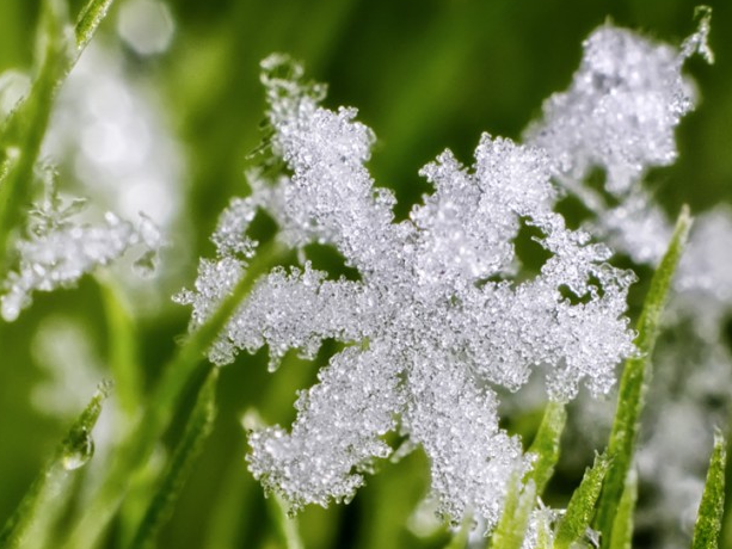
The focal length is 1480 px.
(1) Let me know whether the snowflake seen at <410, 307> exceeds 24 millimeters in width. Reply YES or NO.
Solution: NO.
